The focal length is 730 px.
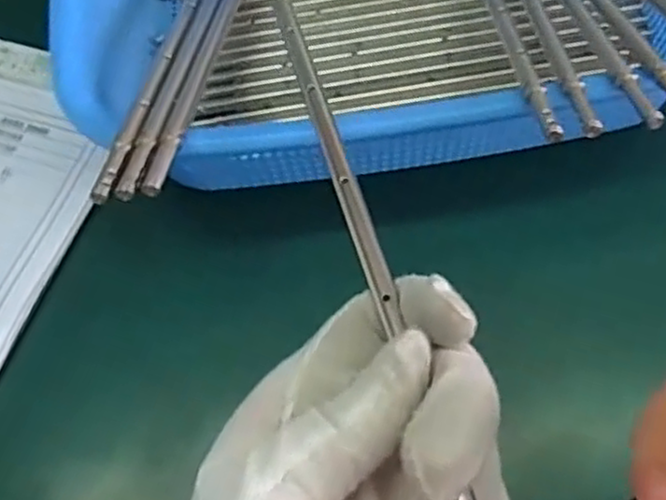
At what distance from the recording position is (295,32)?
277mm

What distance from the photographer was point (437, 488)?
0.552ft

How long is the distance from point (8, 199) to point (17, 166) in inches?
0.69

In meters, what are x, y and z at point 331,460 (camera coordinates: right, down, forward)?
(0.000, 0.050, 0.181)

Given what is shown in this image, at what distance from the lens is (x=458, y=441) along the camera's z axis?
172 millimetres

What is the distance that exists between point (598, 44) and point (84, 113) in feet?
0.656

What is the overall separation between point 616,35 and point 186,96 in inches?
6.65

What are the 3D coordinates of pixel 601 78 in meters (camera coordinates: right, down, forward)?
(0.103, -0.065, 0.265)

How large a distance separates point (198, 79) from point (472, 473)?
0.184 m

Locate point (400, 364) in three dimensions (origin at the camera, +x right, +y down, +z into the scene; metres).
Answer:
(0.018, 0.029, 0.186)

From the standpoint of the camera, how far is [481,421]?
6.97 inches

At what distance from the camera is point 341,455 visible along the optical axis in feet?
0.597

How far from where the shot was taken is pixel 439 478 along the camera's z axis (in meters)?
0.168

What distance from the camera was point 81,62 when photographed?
0.296 meters

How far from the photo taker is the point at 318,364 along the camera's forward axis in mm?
206

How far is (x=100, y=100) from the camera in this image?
11.57 inches
